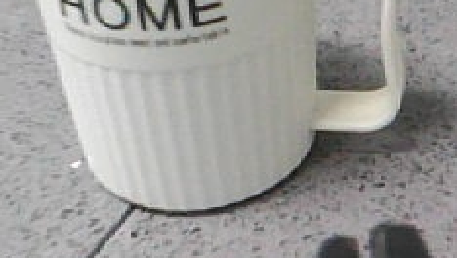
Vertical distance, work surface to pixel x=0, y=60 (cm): 0.0
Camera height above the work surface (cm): 20.3
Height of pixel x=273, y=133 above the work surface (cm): 2.4
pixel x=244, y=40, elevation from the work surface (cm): 6.1
